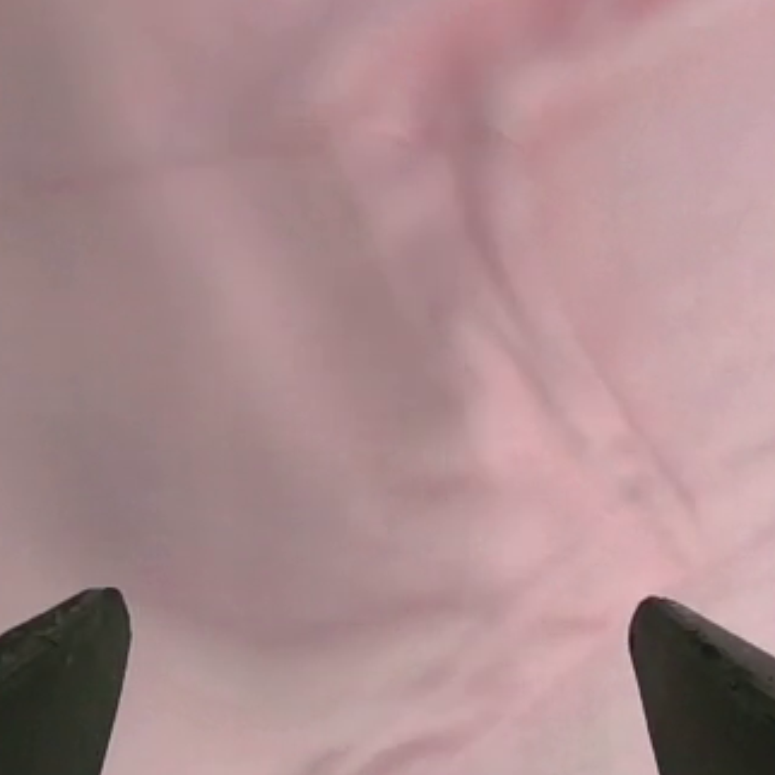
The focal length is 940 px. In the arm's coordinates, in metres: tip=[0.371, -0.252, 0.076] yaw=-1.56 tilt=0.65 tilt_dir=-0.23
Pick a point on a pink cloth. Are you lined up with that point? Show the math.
Pink cloth: at (395, 294)
Going straight down, the gripper lands at: (333, 523)
Offset right in the picture ≈ 0.013 m
Offset up in the picture ≈ 0.050 m
Picture right, in the arm's axes = (cos(yaw), sin(yaw)) = (cos(-1.56), sin(-1.56)) = (0.011, -1.000)
Picture up, in the arm's axes = (-sin(yaw), cos(yaw)) = (1.000, 0.011)
Move = offset right * picture right + offset up * picture up = 0.013 * (0.011, -1.000) + 0.050 * (1.000, 0.011) = (0.050, -0.012) m
Goal = tip + move = (0.371, -0.252) + (0.050, -0.012) = (0.421, -0.264) m
Distance to move = sqrt(0.050^2 + (-0.012)^2) = 0.051 m
Lined up (within 0.02 m)? 0.051 >= 0.02, so no
